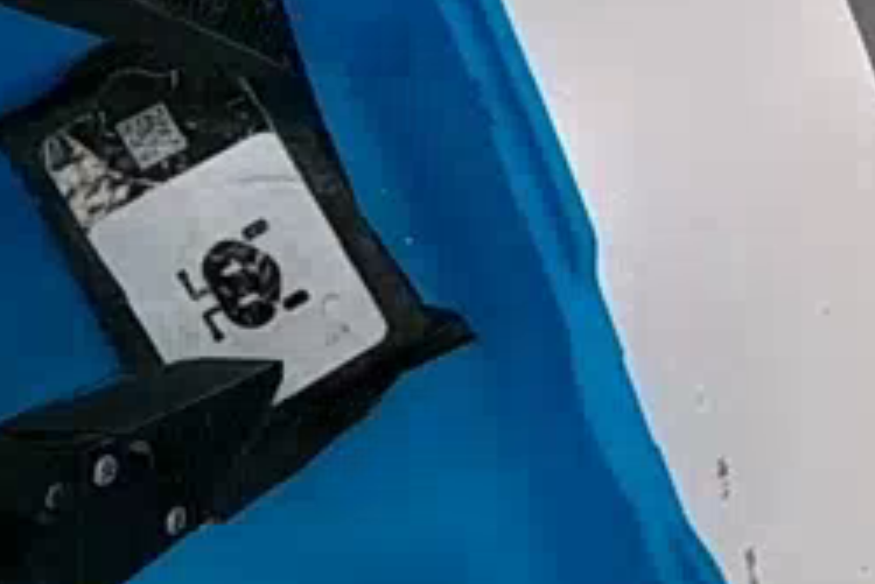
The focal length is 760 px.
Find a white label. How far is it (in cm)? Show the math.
Location: (222, 253)
Edges: (150, 334), (331, 227)
Size in pixels = √((331 - 150)² + (334 - 227)²) = 210 px
Real size ≈ 5.6 cm
Distance from the camera = focal length · real size / size in pixels = 760 · 5.6 / 210 = 20.3 cm
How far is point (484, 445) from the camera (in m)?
0.252
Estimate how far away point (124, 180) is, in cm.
20.5
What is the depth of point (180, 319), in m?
0.206
